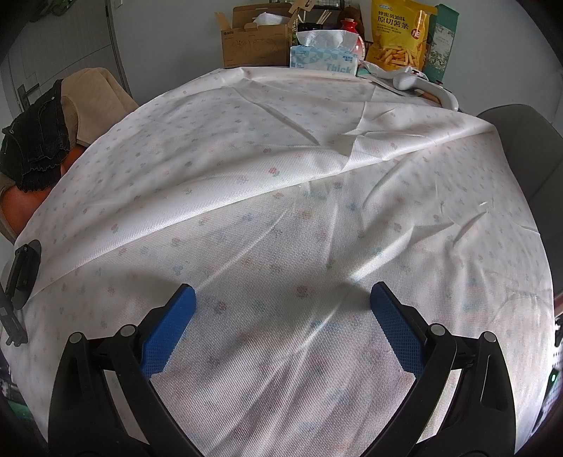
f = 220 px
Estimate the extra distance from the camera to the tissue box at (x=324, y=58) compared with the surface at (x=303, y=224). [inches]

7.4 inches.

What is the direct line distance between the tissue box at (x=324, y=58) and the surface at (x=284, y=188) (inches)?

14.0 inches.

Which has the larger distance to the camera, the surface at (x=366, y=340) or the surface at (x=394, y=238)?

The surface at (x=394, y=238).

